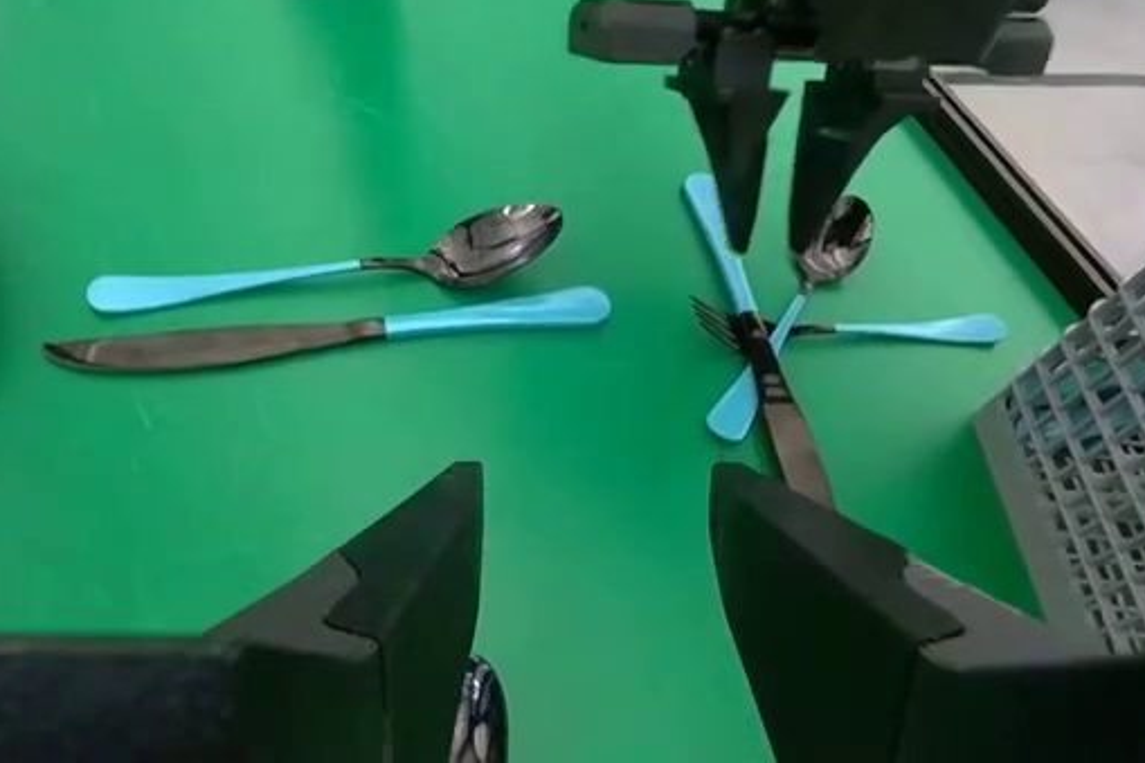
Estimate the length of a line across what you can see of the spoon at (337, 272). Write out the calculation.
Physical size ~ 18.6 cm
Edges: (113, 312), (556, 235)
Size in the image = sqrt((556 - 113)**2 + (312 - 235)**2) = 450 px
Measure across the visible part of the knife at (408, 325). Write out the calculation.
Physical size ~ 22.7 cm
Edges: (58, 363), (611, 304)
Size in the image = sqrt((611 - 58)**2 + (363 - 304)**2) = 556 px
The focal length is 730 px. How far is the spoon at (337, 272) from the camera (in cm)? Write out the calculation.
Depth = focal length * physical size / size in the image = 730 * 18.6 / 450 = 30.2 cm
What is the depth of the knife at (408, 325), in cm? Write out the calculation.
Depth = focal length * physical size / size in the image = 730 * 22.7 / 556 = 29.8 cm
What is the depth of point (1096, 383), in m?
0.265
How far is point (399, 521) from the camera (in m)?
0.082
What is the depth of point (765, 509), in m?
0.087
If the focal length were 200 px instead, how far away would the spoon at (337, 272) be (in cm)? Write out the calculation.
Depth = focal length * physical size / size in the image = 200 * 18.6 / 450 = 8.3 cm
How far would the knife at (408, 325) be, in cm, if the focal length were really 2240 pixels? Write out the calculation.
Depth = focal length * physical size / size in the image = 2240 * 22.7 / 556 = 91.5 cm
